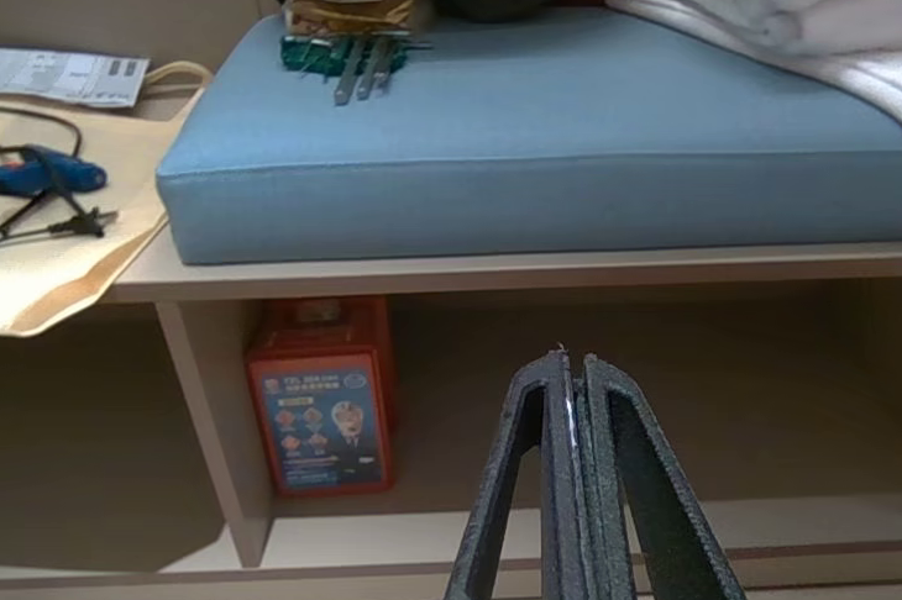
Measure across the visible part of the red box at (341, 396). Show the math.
True size: about 13.8 cm
Edge pixels: (255, 400), (389, 394)
Size in the image = sqrt((389 - 255)^2 + (400 - 394)^2) = 134 px
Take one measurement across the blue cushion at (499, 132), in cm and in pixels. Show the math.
True size: about 55.8 cm
Edge pixels: (174, 143), (892, 119)
Size in the image = sqrt((892 - 174)^2 + (143 - 119)^2) = 718 px
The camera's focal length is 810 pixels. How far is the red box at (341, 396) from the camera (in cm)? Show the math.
Distance = focal length * true size / size in the image = 810 * 13.8 / 134 = 83.4 cm
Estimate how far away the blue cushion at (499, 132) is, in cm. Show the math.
Distance = focal length * true size / size in the image = 810 * 55.8 / 718 = 62.9 cm
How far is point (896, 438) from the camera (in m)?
0.977
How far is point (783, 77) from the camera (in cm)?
68.6
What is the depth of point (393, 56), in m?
0.719
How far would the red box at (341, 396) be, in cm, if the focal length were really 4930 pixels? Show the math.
Distance = focal length * true size / size in the image = 4930 * 13.8 / 134 = 507.7 cm
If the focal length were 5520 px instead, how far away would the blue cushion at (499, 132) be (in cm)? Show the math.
Distance = focal length * true size / size in the image = 5520 * 55.8 / 718 = 429.0 cm
